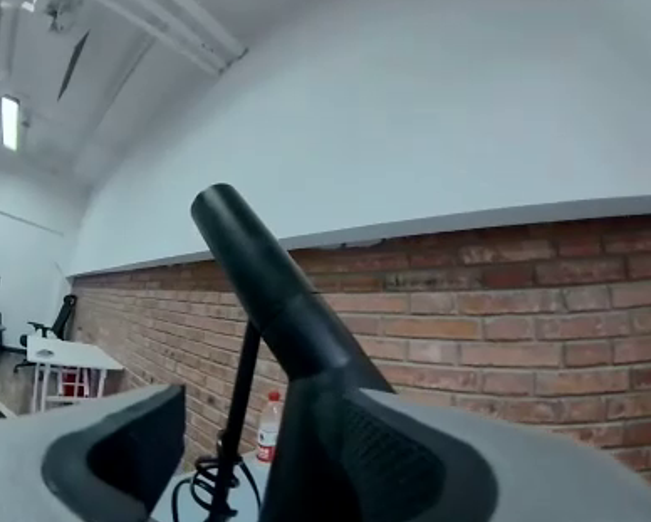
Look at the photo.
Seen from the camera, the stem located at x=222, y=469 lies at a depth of 0.13 m.
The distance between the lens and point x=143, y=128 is 2.02 m.
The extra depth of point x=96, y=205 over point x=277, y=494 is 2.17 m.
